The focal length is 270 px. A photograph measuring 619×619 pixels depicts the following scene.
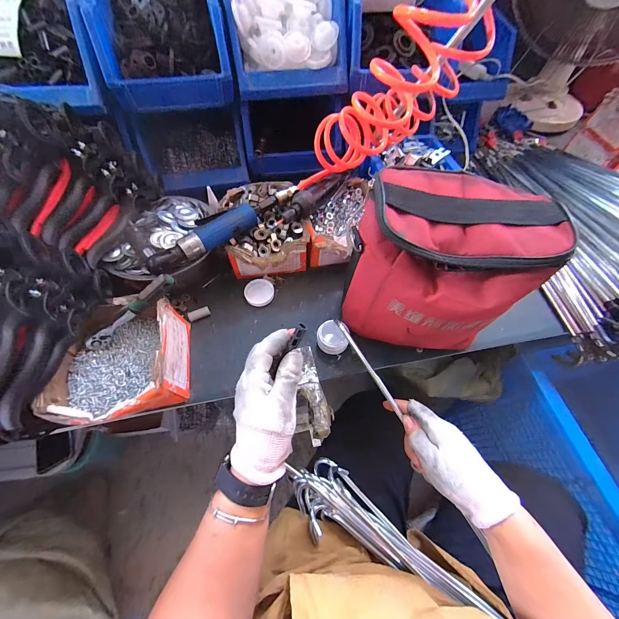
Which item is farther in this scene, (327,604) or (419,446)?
(419,446)

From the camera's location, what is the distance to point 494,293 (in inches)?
11.00

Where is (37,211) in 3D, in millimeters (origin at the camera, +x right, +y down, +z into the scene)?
(-342, -123, 341)

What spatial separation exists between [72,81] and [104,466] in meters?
0.857

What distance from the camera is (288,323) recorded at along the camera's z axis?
17.25 inches

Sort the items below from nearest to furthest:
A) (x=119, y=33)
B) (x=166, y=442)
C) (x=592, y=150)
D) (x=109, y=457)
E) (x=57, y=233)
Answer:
(x=57, y=233) → (x=119, y=33) → (x=592, y=150) → (x=109, y=457) → (x=166, y=442)

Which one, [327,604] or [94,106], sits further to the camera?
[94,106]

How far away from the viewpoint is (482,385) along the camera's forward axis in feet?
1.771

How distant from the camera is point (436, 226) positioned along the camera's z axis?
0.290 meters

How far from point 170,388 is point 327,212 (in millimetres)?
375

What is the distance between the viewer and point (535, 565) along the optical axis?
246mm

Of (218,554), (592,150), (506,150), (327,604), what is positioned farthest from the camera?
(506,150)

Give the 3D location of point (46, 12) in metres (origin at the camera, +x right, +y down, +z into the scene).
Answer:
(-0.412, -0.466, 0.426)

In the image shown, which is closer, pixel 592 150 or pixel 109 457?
pixel 592 150

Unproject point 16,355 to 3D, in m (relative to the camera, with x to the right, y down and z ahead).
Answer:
(-0.299, 0.047, 0.277)

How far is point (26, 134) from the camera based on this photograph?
0.314 meters

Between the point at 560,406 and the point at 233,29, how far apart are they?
2.571 feet

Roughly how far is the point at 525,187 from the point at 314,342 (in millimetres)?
536

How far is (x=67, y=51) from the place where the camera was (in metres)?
0.430

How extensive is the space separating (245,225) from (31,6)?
1.547ft

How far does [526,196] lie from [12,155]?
0.576 metres

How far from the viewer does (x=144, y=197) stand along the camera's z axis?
0.434 meters

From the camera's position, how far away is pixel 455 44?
35.7 cm
